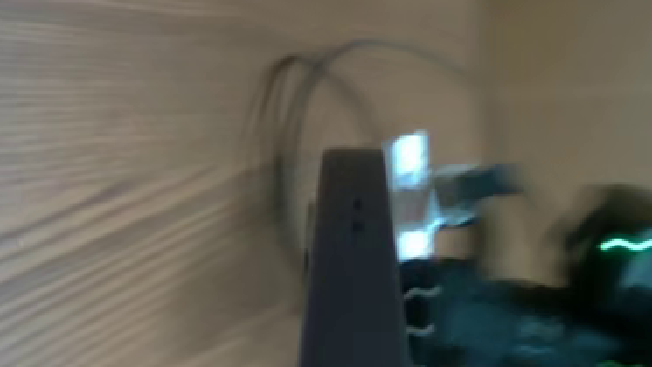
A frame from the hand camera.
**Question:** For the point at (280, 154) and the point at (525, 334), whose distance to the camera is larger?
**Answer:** the point at (280, 154)

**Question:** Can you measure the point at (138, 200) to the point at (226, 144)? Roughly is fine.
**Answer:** 3 inches

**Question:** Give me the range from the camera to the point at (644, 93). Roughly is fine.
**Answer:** 33 inches

